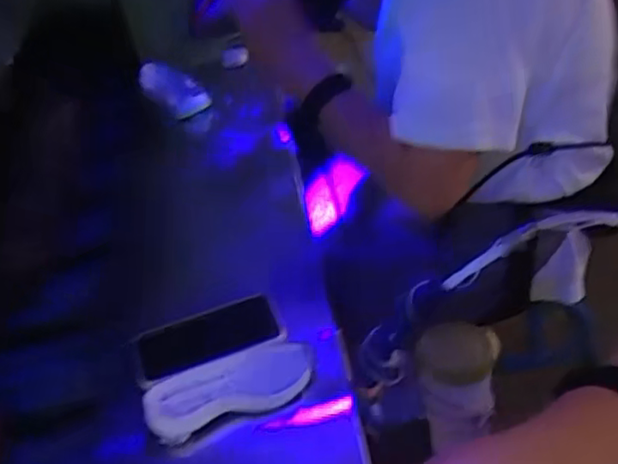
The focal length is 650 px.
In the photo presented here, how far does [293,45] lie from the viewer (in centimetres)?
102.3

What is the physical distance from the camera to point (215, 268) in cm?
110.6

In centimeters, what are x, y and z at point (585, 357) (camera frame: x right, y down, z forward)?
(42.7, 19.3, 100.0)

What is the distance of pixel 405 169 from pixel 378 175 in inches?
1.39

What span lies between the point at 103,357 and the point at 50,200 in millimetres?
336

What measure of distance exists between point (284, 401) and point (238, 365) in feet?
0.207

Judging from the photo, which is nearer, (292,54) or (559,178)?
(559,178)

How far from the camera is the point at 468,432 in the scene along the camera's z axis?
682 millimetres

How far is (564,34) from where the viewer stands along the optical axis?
0.668 meters

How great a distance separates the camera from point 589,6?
0.672m

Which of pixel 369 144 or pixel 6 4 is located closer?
pixel 369 144

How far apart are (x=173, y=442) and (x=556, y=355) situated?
0.651 m

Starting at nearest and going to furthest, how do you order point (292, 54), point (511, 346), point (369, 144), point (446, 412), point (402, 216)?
1. point (446, 412)
2. point (369, 144)
3. point (402, 216)
4. point (292, 54)
5. point (511, 346)

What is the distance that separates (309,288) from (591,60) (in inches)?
25.11

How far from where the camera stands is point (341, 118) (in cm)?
71.0

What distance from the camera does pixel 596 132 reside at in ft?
2.416

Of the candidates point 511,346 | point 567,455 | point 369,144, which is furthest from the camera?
point 511,346

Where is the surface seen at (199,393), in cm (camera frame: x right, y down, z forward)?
(-10.5, 15.5, 62.3)

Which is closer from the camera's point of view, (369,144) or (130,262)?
(369,144)

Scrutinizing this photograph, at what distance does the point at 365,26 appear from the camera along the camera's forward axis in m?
1.065

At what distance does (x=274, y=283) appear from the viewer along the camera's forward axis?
1.140 meters

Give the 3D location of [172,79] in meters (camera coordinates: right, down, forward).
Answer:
(-0.272, -0.302, 1.287)

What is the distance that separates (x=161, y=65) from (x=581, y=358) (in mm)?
943
